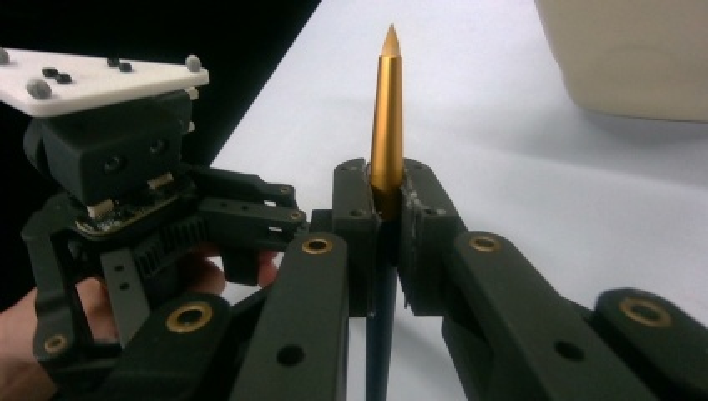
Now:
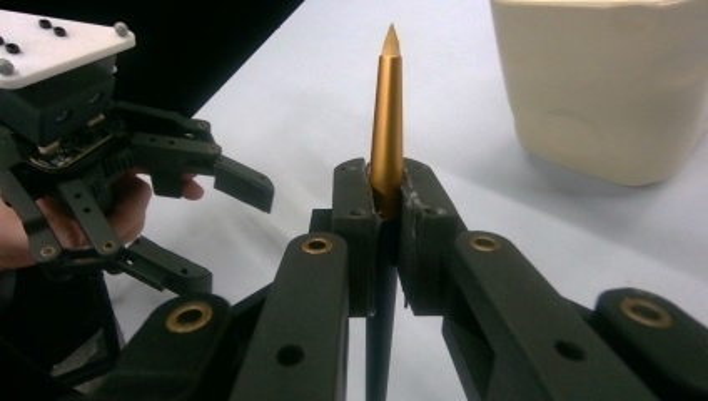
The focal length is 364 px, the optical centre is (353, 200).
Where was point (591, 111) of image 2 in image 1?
[664, 37]
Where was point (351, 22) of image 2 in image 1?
[363, 22]
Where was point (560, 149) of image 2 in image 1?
[625, 96]
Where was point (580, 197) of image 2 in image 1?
[660, 148]
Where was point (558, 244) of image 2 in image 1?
[644, 205]
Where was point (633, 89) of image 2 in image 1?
out of view
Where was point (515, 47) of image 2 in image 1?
out of view
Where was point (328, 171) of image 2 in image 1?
hidden
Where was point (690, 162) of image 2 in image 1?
out of view
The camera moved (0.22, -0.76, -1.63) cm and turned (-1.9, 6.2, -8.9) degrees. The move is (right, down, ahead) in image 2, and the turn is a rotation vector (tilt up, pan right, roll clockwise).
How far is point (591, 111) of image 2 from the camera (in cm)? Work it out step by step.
In image 1: (664, 37)
Lens distortion: small
With the camera's turn undone = (664, 37) rotated by (1.9, -6.2, 8.9) degrees = (625, 81)
Parallax in x = 625 − 591 = 34 px
Pixels from centre = 625 − 353 = 272 px
Depth = (focal length × move right − pixels from centre × move ahead) ÷ parallax = (364 × 0.22 − 272 × (-1.63)) ÷ 34 = (80.08 − (-443.36)) ÷ 34 = 523.44 ÷ 34 = 15.4 cm
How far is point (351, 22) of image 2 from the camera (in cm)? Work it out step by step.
In image 1: (363, 22)
Lens distortion: small
With the camera's turn undone = (363, 22) rotated by (1.9, -6.2, 8.9) degrees = (352, 8)
Parallax in y = 8 − 22 = -14 px
Pixels from centre = 8 − 200 = -192 px
Depth = (focal length × move down − pixels from centre × move ahead) ÷ parallax = (364 × (-0.76) − (-192) × (-1.63)) ÷ (-14) = (-276.64 − 312.96) ÷ (-14) = -589.6 ÷ (-14) = 42.1 cm
